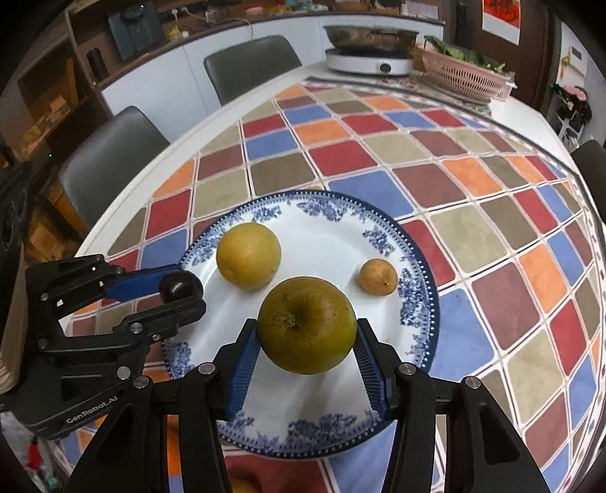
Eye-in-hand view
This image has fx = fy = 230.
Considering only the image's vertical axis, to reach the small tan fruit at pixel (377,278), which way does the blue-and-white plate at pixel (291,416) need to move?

Up.

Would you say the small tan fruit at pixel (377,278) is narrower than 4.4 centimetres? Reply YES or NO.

YES.

